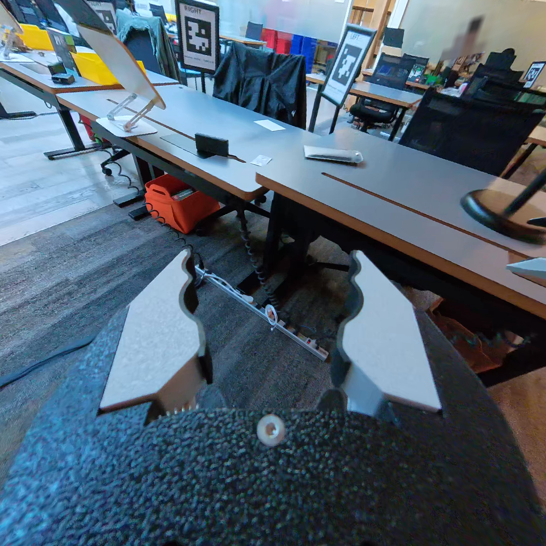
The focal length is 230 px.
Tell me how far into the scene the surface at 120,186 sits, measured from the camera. Approximately 76.8 inches
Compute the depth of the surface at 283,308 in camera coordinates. Approximately 52.8 inches
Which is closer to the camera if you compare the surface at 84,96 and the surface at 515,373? The surface at 515,373
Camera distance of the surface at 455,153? Approximately 41.1 inches
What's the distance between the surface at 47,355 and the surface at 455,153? Approximately 80.3 inches
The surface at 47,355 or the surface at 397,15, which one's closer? The surface at 47,355
